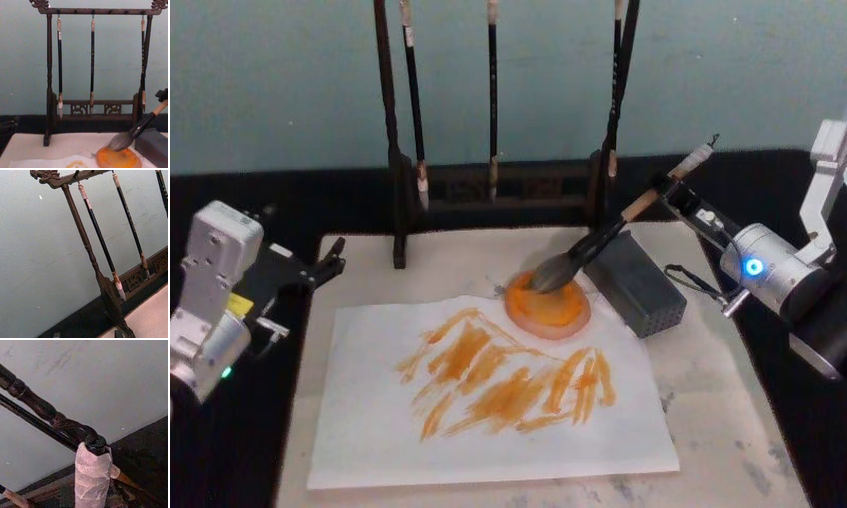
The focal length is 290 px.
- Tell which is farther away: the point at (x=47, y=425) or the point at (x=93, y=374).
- The point at (x=93, y=374)
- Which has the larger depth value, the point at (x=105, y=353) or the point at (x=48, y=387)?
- The point at (x=48, y=387)
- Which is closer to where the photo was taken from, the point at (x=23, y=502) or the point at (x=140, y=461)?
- The point at (x=140, y=461)
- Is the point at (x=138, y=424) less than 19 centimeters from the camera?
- No
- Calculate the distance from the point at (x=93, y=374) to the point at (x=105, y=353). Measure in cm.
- 3.9 centimeters
